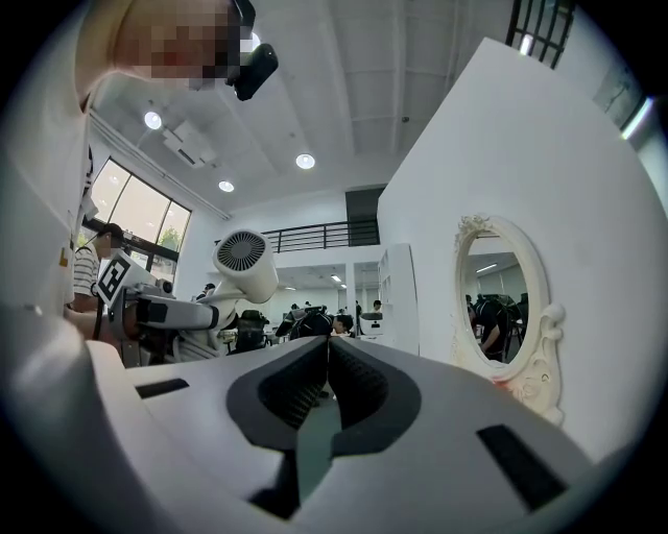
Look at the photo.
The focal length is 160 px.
- Please determine how far apart the point at (389, 129) and the dryer at (245, 263) are. (Unit: centimeters) Spell it out.
- five hundred thirty-four centimetres
- farther from camera: the dryer at (245, 263) or the point at (389, 129)?
- the point at (389, 129)
- depth of the point at (286, 241)
(Unit: centimeters) Spell it out.
- five hundred seven centimetres
- In three-dimensional space, how far apart are the point at (190, 199) and the point at (194, 256), in centimeters? Spell it out.
- two hundred twelve centimetres
- Tell me if the point at (247, 148) is nearer to the camera than 800 centimetres.
- yes
- What is the distance between the point at (286, 241) and the point at (404, 321), measured point to point, in centimeters? Spell it out.
- four hundred forty-four centimetres
- Would the point at (404, 321) be farther from the viewpoint than the point at (190, 199)?
- no
